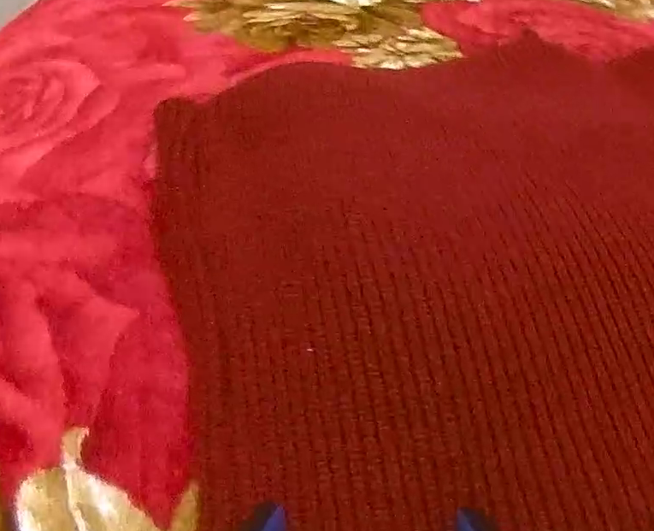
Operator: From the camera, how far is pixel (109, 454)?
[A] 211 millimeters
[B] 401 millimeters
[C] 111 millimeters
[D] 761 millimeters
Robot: [A] 211 millimeters
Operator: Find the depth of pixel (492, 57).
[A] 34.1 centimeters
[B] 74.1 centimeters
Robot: [A] 34.1 centimeters
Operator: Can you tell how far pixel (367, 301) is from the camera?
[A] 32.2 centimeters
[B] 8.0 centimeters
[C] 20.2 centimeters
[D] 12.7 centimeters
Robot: [C] 20.2 centimeters
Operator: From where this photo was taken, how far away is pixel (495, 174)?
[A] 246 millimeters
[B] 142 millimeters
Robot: [A] 246 millimeters
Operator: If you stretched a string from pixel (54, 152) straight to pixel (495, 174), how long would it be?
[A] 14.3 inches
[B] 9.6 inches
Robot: [B] 9.6 inches
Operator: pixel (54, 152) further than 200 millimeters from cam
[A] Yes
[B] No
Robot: [A] Yes
